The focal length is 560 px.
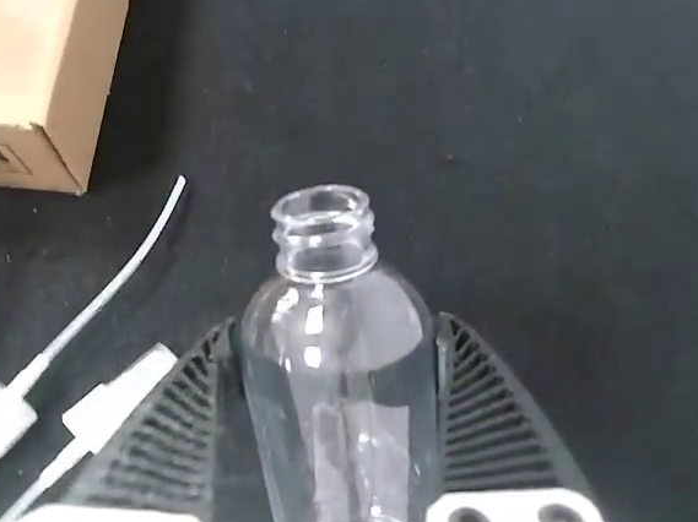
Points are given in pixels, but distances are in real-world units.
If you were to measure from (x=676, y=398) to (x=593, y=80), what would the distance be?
0.162 m

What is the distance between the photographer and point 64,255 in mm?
226

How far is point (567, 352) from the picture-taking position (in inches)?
9.41

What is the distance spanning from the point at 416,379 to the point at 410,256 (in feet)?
0.424

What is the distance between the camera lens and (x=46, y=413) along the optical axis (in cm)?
20.6

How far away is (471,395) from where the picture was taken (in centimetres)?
10.6

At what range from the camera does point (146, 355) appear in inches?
8.25

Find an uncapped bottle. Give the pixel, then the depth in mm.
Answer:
[339,384], 115 mm

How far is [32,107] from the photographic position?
18.8cm

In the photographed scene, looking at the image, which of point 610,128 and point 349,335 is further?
point 610,128

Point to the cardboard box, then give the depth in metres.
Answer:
(38, 77), 0.191 metres

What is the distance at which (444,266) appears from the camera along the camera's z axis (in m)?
0.246

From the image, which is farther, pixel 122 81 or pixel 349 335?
pixel 122 81

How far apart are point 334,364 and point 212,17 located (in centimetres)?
22.2

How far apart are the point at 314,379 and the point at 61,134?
149 millimetres

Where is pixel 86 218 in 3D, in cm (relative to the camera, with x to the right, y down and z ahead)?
(-10.9, -1.8, 23.3)

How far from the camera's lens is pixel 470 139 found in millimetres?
270

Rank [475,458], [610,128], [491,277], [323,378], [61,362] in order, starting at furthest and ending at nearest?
[610,128], [491,277], [61,362], [323,378], [475,458]

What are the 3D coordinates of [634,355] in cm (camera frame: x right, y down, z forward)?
(12.4, 4.1, 24.2)
